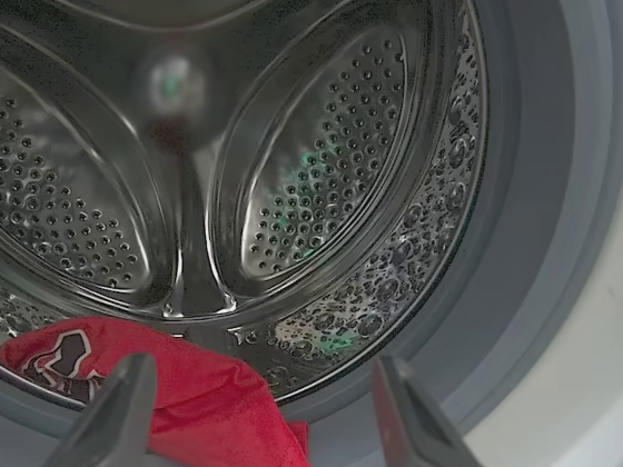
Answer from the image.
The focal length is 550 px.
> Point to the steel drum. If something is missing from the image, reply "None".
(160, 113)
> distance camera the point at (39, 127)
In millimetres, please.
498 mm
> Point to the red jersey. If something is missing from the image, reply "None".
(207, 410)
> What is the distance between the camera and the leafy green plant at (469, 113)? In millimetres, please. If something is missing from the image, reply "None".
None
